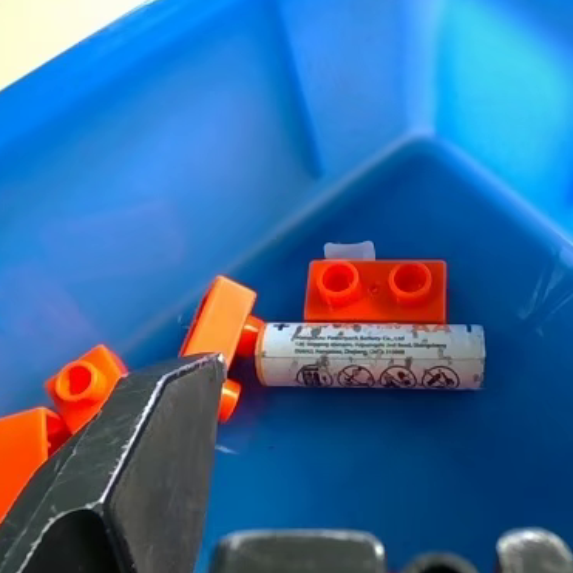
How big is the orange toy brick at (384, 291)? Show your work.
Actual size ≈ 3.2 cm
Endpoints: (308, 290), (445, 292)
Size in pixels = √((445 - 308)² + (292 - 290)²) = 137 px
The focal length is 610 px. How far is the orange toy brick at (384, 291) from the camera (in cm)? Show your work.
Depth = focal length × actual size / size in pixels = 610 × 3.2 / 137 = 14.2 cm
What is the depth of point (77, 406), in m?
0.131
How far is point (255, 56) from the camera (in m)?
0.129
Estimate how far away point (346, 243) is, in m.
0.152
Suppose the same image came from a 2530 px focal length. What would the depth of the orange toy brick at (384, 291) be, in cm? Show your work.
Depth = focal length × actual size / size in pixels = 2530 × 3.2 / 137 = 59.1 cm
